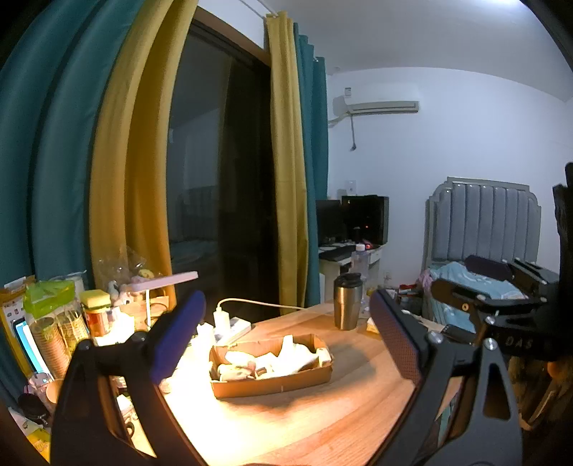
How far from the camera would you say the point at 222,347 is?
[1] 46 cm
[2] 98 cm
[1]
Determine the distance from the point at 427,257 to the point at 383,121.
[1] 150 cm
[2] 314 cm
[1]
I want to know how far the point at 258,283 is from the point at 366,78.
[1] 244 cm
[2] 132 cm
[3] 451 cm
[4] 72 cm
[1]
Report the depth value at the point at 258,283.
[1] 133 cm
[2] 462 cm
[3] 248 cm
[1]
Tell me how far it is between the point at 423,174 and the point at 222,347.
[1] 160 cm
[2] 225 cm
[2]
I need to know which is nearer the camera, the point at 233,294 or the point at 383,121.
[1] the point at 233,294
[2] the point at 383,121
[1]
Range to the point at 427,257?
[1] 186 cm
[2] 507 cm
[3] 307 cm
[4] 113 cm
[1]
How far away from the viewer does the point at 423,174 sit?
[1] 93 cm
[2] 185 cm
[2]
